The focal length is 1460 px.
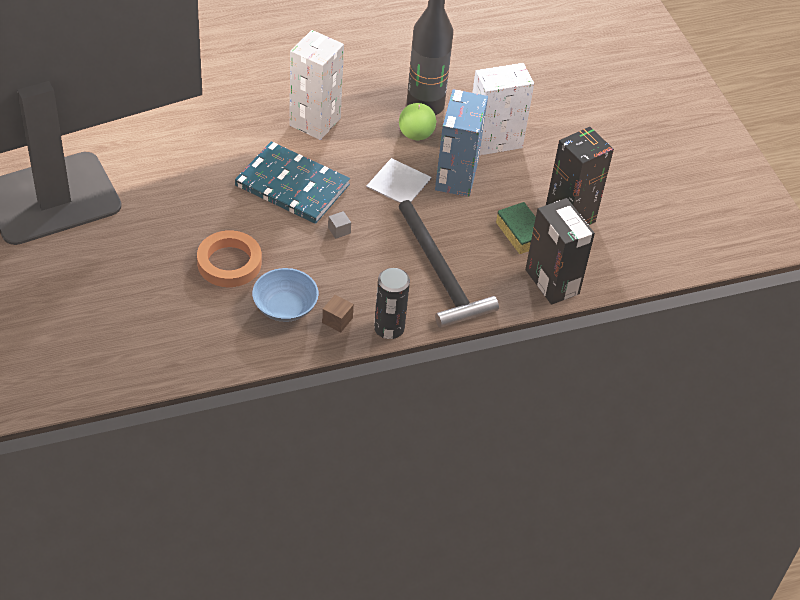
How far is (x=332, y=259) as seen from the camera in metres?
2.602

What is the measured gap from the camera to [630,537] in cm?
275.6

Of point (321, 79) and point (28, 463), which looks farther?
point (321, 79)

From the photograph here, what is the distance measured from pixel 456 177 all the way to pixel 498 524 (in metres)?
0.639

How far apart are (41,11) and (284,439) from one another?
0.806 meters

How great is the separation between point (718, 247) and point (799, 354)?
32.9 centimetres

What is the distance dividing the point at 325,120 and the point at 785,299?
957mm

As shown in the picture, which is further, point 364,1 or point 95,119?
point 364,1

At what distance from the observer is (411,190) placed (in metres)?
2.720

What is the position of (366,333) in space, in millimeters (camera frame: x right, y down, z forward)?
(-58, 58, 2499)

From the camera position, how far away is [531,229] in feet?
8.651

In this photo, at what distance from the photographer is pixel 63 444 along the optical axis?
197.7 centimetres

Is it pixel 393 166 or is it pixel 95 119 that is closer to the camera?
pixel 95 119

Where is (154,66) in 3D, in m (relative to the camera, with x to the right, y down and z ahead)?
(-0.427, -0.406, 2.533)

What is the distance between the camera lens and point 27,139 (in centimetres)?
249.8

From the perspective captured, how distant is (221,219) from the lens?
2.646m

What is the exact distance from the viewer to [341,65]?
2.724m
